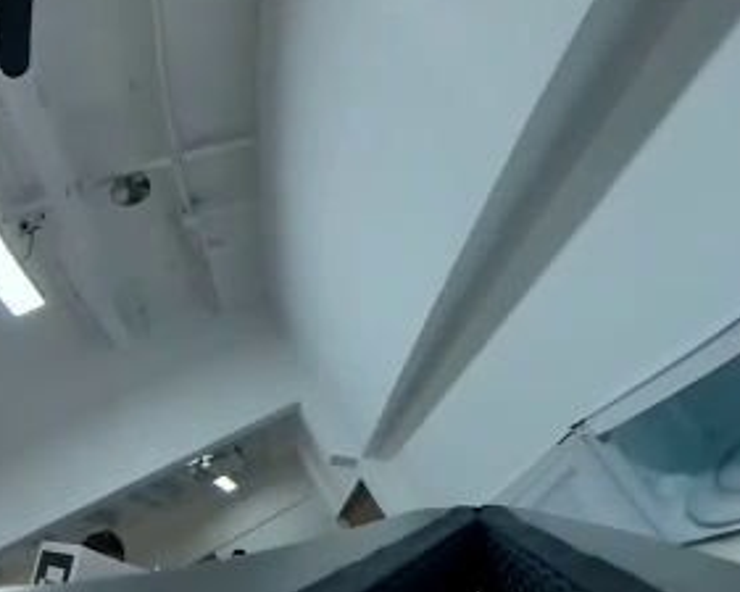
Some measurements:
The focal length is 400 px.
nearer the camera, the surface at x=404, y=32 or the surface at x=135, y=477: the surface at x=404, y=32
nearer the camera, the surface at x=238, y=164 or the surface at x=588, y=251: the surface at x=588, y=251
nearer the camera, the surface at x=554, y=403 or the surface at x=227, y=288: the surface at x=554, y=403
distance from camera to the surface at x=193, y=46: 1.74 metres
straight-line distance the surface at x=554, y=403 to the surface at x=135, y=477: 3.29 metres
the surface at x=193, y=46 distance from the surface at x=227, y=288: 1.97 metres
